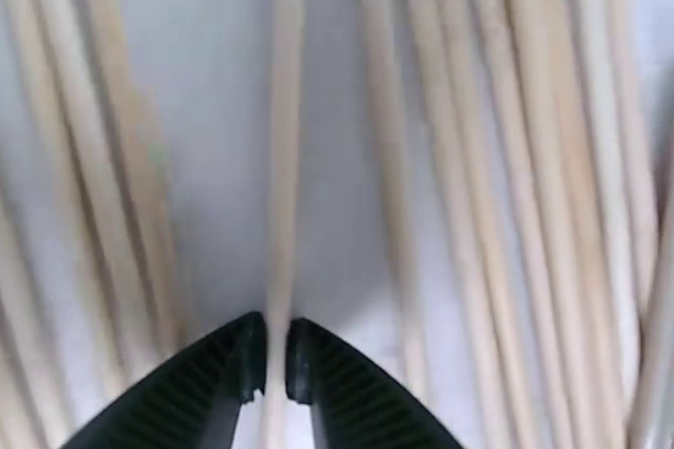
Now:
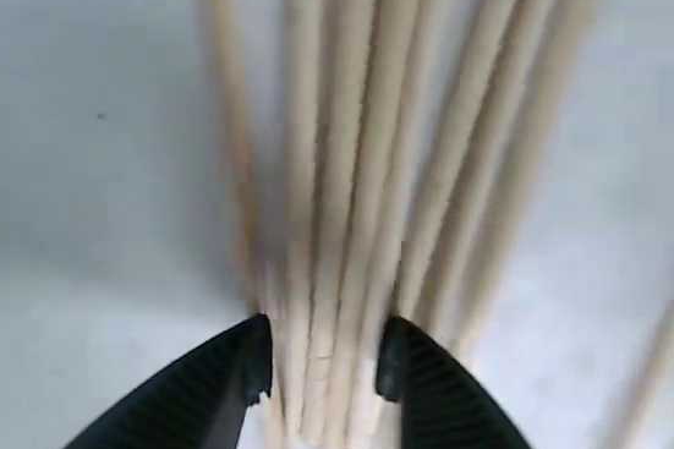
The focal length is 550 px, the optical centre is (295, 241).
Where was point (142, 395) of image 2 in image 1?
on the gripper
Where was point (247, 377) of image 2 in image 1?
on the gripper
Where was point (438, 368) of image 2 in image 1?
on the gripper
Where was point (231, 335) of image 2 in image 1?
on the gripper
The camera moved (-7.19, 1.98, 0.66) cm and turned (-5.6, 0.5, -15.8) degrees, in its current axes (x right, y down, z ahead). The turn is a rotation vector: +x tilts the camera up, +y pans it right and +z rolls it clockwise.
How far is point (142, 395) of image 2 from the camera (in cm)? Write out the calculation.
Same point in image 1: it moves with the camera, so can't triangulate
Estimated depth ≈ 10.1 cm
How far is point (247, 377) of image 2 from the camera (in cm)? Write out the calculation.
Same point in image 1: it moves with the camera, so can't triangulate
Estimated depth ≈ 12.0 cm
